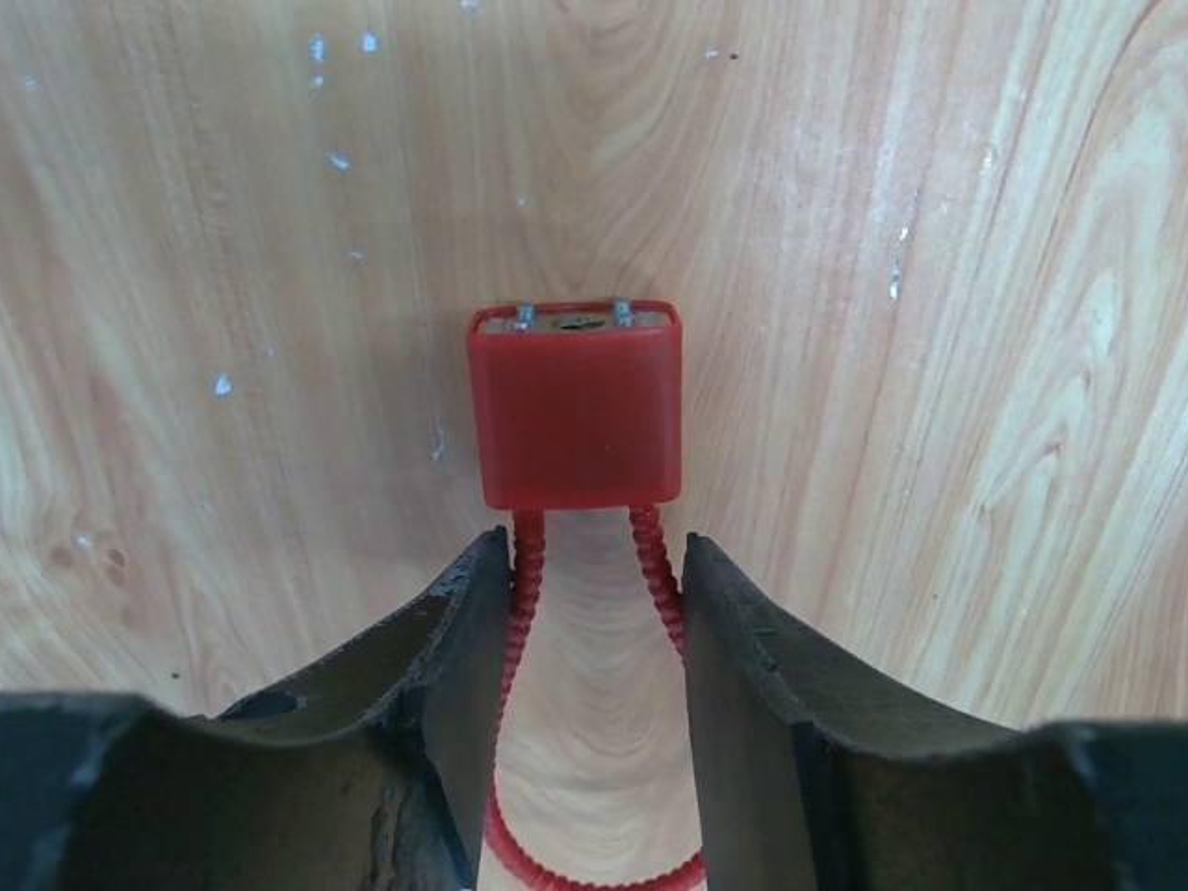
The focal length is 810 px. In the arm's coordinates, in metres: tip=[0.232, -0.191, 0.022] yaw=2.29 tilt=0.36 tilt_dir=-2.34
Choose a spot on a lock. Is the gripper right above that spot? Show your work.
Lock: pixel (576, 405)
Going straight down, the gripper lands at: (599, 508)
Gap right in the picture ~ -0.004 m
Gap up in the picture ~ 0.030 m
Picture right, in the arm's axes = (cos(yaw), sin(yaw)) = (cos(2.29), sin(2.29)) = (-0.659, 0.752)
Picture up, in the arm's axes = (-sin(yaw), cos(yaw)) = (-0.752, -0.659)
Move = gap right * picture right + gap up * picture up = -0.004 * (-0.659, 0.752) + 0.030 * (-0.752, -0.659) = (-0.020, -0.023) m
New position = tip + move = (0.232, -0.191) + (-0.020, -0.023) = (0.212, -0.214) m
Length of the move = sqrt((-0.020)**2 + (-0.023)**2) = 0.030 m
Lined up (within 0.02 m)? 0.030 >= 0.02, so no
